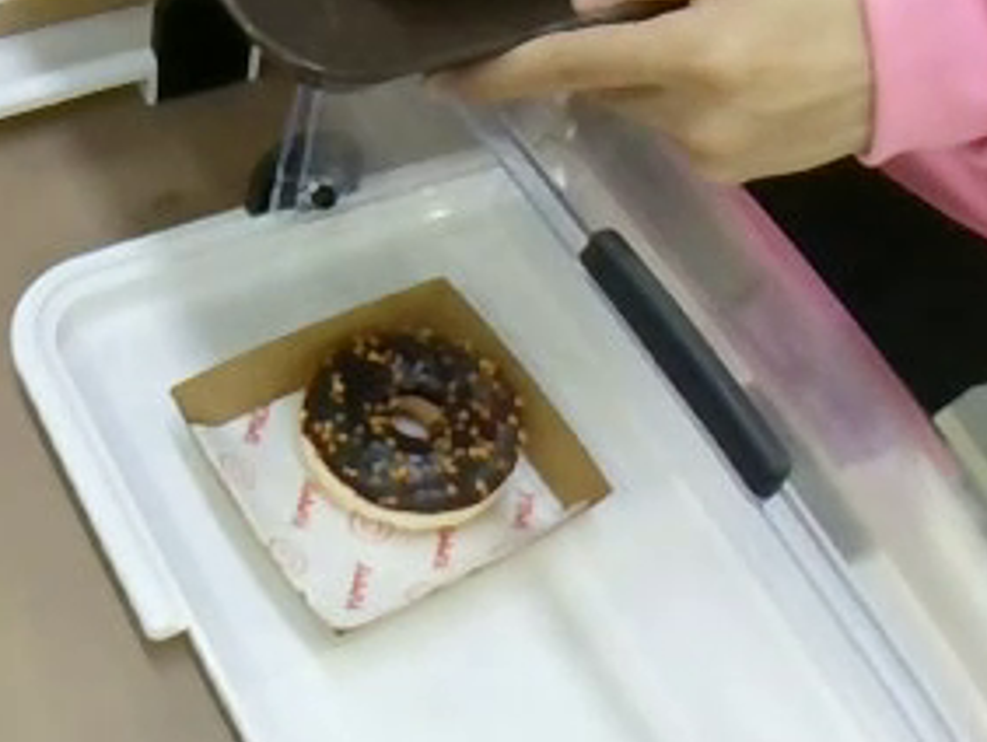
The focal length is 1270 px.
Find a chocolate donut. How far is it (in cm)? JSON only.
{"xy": [411, 425], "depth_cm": 52.6}
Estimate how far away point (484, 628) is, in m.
0.513
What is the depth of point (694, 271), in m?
0.380
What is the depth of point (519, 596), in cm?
52.3
